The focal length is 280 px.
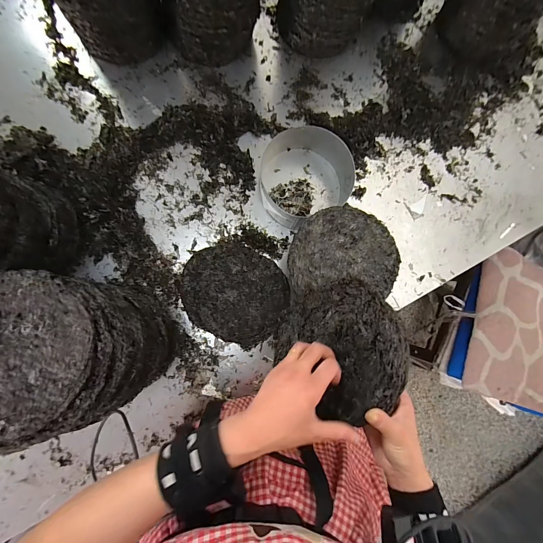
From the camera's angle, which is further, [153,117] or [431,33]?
[431,33]

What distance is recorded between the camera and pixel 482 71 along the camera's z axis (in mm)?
742

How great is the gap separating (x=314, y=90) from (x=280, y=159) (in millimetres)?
199

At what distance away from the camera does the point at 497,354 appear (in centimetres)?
79.4

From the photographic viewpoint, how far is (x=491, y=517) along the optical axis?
46.49 inches

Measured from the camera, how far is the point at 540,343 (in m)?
0.80

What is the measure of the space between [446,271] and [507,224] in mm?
213

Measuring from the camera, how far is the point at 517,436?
135.1 centimetres

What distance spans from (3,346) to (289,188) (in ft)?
1.83

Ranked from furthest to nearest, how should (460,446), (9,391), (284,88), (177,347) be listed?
1. (460,446)
2. (284,88)
3. (177,347)
4. (9,391)

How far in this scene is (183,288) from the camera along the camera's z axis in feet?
1.99

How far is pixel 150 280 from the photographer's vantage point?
0.61 metres

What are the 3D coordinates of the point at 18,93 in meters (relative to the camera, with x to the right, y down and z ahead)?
(-0.562, -0.395, 0.621)

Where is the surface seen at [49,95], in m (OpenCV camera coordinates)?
(-0.499, -0.395, 0.628)

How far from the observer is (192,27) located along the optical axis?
588 millimetres

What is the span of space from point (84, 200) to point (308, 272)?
0.50m

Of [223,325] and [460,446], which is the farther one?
[460,446]

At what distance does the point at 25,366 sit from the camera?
0.33m

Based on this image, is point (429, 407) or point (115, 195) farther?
point (429, 407)

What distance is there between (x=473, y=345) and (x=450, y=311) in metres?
0.16

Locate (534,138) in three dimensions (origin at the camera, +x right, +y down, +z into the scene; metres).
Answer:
(0.692, -0.350, 0.738)

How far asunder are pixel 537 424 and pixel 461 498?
52.3 cm

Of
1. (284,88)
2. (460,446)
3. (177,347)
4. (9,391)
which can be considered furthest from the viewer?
(460,446)
